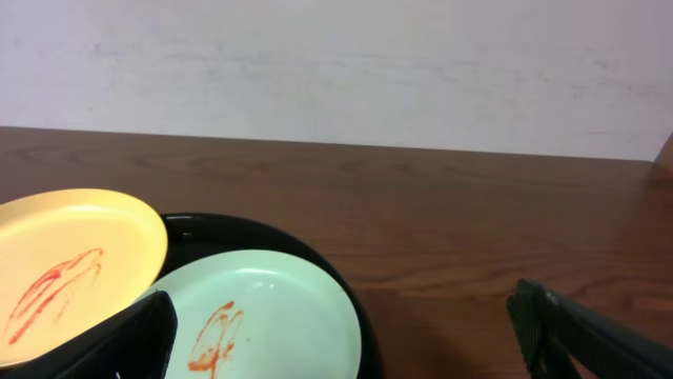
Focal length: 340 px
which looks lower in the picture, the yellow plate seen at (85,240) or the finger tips the finger tips
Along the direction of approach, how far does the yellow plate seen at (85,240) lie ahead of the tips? ~7.9 inches
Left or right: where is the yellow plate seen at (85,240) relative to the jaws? left
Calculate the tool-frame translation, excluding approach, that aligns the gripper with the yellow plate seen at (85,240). left 9.4 inches / down 4.3 inches
